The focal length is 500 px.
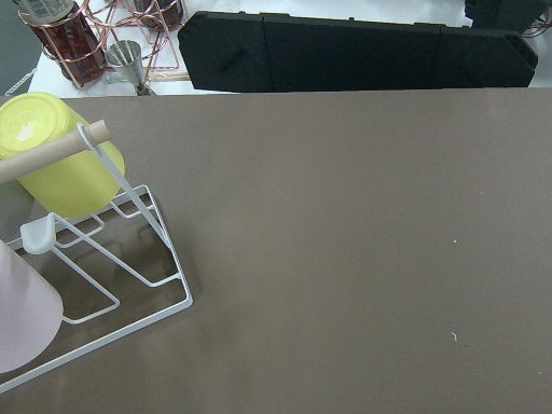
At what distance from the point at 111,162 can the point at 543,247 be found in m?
0.365

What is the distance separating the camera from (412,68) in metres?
0.547

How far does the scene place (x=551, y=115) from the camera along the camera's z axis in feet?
1.624

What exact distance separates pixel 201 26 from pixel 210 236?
0.791ft

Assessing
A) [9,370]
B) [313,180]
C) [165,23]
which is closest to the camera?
[9,370]

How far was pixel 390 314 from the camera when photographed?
41.9 cm

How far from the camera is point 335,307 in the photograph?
427 millimetres

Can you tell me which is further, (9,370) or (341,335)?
(341,335)

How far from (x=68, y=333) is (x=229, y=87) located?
0.343 metres

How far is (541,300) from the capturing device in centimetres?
41.0

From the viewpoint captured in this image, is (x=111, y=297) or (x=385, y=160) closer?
(x=111, y=297)

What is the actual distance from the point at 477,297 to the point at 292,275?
0.159 metres

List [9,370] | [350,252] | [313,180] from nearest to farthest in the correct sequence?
1. [9,370]
2. [350,252]
3. [313,180]

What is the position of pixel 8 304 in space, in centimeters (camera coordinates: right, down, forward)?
(-16.5, 6.0, 31.7)

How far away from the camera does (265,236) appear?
46.6 cm

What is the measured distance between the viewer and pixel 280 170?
1.635 ft

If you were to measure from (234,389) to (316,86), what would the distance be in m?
0.359

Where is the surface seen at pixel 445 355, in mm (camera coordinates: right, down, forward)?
(137, 120, 398)

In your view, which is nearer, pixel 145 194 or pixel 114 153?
pixel 114 153

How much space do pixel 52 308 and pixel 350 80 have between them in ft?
1.295

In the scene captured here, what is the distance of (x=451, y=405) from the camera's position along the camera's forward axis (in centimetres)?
38.0

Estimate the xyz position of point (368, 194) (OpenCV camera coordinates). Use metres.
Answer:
(0.088, -0.012, 0.475)

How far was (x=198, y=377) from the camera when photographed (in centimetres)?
41.3
